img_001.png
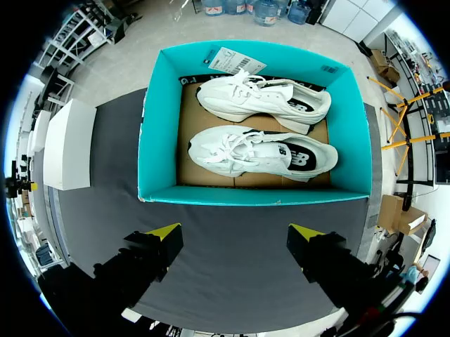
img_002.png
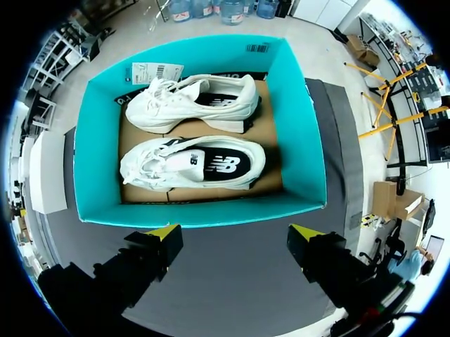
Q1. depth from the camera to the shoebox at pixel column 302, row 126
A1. 19.5 centimeters.

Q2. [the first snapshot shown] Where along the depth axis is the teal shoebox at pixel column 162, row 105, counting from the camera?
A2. 24.2 centimeters.

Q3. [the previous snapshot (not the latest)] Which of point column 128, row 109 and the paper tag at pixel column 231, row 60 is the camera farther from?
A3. Point column 128, row 109.

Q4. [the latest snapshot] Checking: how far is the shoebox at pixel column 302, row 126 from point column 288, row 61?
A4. 11.7 centimeters.

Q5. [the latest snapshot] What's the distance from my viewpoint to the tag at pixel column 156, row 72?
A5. 21.8 centimeters.

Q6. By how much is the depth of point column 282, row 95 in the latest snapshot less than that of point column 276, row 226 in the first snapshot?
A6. 10.3 centimeters.

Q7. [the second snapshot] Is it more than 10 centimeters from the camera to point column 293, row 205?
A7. Yep.

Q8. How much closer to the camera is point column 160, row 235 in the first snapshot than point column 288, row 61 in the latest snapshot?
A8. 10.0 centimeters.

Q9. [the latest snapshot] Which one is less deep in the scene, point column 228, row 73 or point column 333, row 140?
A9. Point column 228, row 73.

